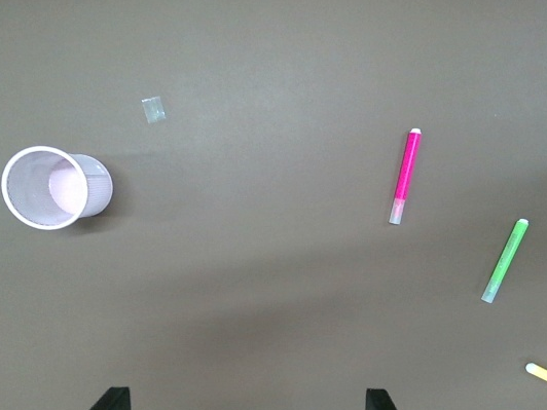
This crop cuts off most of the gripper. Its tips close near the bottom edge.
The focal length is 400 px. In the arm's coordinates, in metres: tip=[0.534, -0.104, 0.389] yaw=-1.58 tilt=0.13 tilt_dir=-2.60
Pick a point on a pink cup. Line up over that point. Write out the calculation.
Pink cup: pixel (53, 187)
Where the gripper would land: (247, 238)
Offset right in the image ≈ -0.237 m
Offset up in the image ≈ 0.076 m
Image right, in the arm's axes = (cos(yaw), sin(yaw)) = (cos(-1.58), sin(-1.58)) = (-0.009, -1.000)
Image up, in the arm's axes = (-sin(yaw), cos(yaw)) = (1.000, -0.009)
Move = offset right * image right + offset up * image up = -0.237 * (-0.009, -1.000) + 0.076 * (1.000, -0.009) = (0.078, 0.236) m
Target = tip + move = (0.534, -0.104) + (0.078, 0.236) = (0.612, 0.132) m
Distance to move = sqrt(0.078^2 + 0.236^2) = 0.249 m
Already lined up (within 0.02 m)? 0.249 >= 0.02, so no
